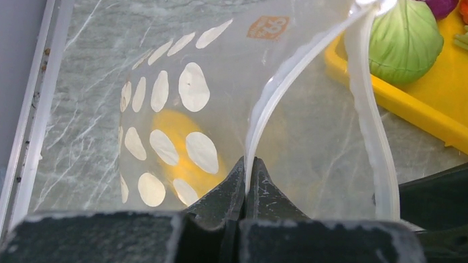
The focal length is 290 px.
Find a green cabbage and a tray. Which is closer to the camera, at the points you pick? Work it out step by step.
Green cabbage: pixel (406, 39), depth: about 29.3 cm
Tray: pixel (444, 103), depth: about 37.0 cm
Depths: 29.3 < 37.0
Closer to the camera: green cabbage
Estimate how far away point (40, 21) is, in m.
0.38
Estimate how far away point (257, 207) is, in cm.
8.3
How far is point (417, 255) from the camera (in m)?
0.03
